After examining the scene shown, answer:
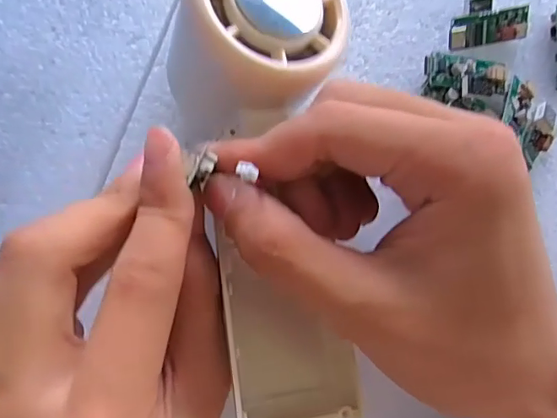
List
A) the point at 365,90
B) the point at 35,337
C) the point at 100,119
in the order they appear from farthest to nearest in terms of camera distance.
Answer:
the point at 100,119
the point at 365,90
the point at 35,337

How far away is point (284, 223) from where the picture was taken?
0.138 m

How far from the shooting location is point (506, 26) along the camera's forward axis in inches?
8.81

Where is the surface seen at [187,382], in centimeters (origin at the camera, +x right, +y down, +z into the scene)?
(-2.8, 5.4, 15.2)

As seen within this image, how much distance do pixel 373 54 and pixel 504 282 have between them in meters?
0.133

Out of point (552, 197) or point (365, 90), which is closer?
point (365, 90)

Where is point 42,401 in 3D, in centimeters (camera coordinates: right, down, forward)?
(-5.6, 4.6, 11.8)

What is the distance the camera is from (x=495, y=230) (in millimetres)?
125

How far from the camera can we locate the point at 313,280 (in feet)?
0.437

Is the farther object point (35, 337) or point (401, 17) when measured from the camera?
point (401, 17)

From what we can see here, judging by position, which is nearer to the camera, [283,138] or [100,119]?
[283,138]

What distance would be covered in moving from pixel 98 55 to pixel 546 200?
0.680 feet

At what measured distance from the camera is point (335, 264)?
135 mm

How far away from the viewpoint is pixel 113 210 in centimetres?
14.2

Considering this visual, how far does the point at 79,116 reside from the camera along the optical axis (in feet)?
0.695

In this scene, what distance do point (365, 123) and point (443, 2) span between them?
133 mm

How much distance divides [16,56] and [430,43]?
0.582 ft

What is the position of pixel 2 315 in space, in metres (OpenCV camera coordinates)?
(-0.066, 0.026, 0.121)

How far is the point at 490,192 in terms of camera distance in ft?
0.407

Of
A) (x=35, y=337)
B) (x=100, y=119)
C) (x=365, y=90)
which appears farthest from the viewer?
(x=100, y=119)

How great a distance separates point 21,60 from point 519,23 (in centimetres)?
21.6

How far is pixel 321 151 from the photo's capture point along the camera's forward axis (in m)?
0.137

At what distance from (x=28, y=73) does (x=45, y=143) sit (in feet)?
0.097
